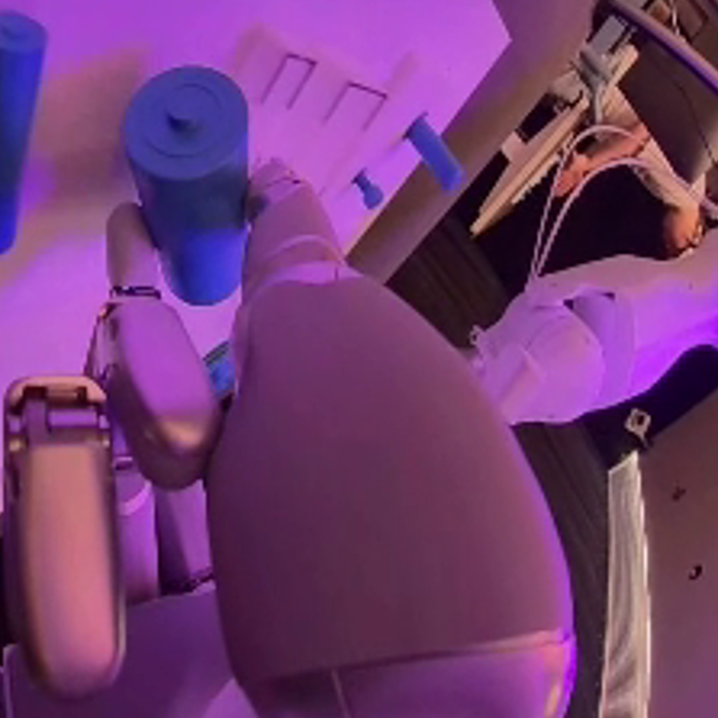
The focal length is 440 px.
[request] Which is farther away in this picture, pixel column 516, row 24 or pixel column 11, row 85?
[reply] Pixel column 516, row 24.
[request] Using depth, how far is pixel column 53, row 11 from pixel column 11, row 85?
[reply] Approximately 2.0 cm.
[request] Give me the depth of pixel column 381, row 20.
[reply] Approximately 16.9 cm.
